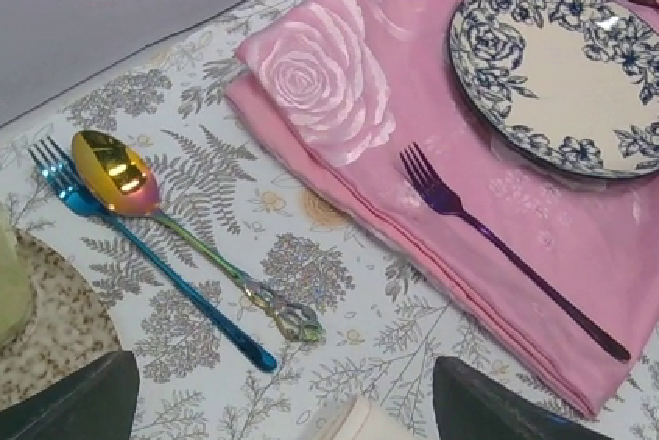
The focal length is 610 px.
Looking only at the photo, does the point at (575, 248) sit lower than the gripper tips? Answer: No.
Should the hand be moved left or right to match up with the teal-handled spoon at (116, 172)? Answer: Easy: left.
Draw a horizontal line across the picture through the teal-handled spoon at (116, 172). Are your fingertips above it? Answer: No.
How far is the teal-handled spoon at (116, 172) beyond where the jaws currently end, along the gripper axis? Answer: Still 0.226 m.
